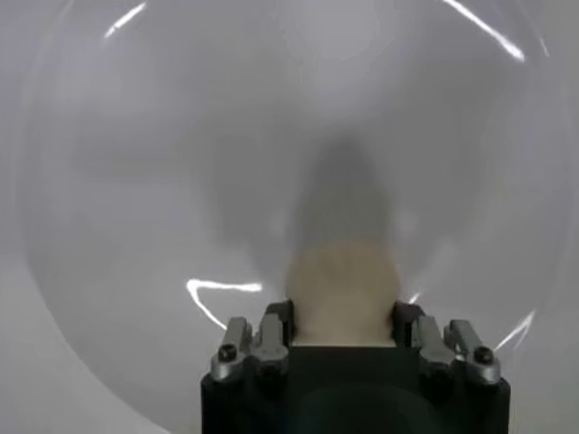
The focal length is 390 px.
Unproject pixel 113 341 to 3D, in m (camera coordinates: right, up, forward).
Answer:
(-0.107, -0.076, 0.245)

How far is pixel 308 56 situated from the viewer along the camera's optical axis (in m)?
0.232

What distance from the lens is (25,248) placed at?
25.2 cm

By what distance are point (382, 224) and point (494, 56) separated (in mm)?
122

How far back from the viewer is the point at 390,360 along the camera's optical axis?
0.494 ft

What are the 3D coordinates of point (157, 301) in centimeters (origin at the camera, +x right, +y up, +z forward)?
(-8.1, -5.2, 24.5)

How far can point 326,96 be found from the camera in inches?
9.22

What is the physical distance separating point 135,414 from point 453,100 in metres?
0.281

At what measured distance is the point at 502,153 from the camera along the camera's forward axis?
0.754 feet

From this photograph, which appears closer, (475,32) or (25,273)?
(475,32)

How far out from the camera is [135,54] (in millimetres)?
230

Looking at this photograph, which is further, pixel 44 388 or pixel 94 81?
pixel 44 388

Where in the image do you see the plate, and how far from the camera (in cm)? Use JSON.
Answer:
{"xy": [97, 236], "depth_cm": 24.0}

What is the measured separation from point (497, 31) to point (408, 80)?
5.9cm

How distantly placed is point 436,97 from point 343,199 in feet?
0.279

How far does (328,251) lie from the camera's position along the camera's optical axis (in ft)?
0.754

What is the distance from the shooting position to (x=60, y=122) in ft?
0.749
